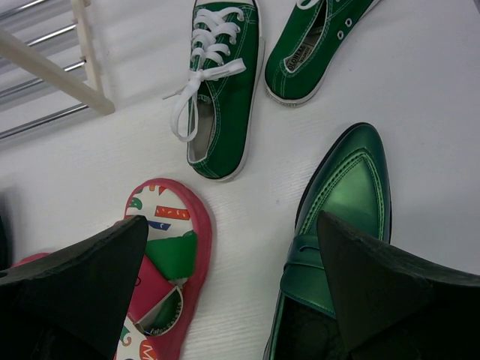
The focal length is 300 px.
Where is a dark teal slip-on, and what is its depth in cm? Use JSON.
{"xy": [349, 187], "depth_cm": 28.7}
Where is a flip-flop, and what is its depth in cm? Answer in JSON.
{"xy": [174, 269], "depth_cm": 29.9}
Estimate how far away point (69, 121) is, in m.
0.405
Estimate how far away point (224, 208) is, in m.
0.356
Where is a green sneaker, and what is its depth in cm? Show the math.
Position in the image: (319, 25)
Edges: (287, 22), (334, 55)
Size in the image = √((334 - 287)² + (55 - 22)²) = 57 px
True size ≈ 6.4 cm
Depth = focal length · true size / size in the image = 300 · 6.4 / 57 = 33.7 cm
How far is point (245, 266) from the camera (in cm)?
34.3
